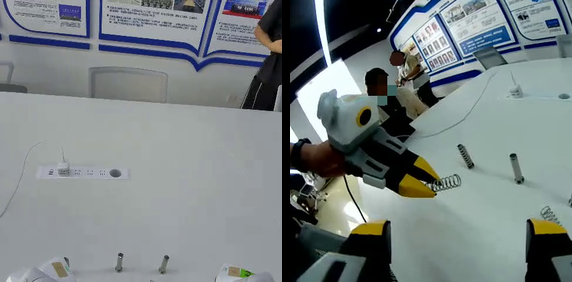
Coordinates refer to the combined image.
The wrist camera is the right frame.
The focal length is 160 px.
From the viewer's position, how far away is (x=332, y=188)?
333.8cm

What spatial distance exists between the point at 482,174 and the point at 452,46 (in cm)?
305.1

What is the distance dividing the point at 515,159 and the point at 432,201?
7.30 inches

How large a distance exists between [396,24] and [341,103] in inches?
178.95

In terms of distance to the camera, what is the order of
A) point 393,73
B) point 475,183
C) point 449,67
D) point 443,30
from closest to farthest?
point 475,183
point 443,30
point 449,67
point 393,73

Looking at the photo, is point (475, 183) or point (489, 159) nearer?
point (475, 183)

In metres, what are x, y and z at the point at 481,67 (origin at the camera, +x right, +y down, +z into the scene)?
(0.839, -1.322, 2.538)

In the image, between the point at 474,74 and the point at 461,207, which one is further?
the point at 474,74

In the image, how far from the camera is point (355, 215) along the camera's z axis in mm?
1876

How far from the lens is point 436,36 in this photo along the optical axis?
277.7cm

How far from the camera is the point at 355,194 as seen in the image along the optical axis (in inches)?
92.47

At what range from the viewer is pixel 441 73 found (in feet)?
11.418

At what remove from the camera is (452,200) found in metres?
0.285

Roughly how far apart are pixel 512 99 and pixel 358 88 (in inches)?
179.05

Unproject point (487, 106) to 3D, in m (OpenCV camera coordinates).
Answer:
(0.197, -0.123, 0.539)

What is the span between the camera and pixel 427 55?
11.171ft

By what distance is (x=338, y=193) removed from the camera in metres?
2.851

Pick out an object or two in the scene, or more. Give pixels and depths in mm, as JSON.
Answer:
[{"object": "spring", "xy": [464, 155], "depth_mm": 317}]
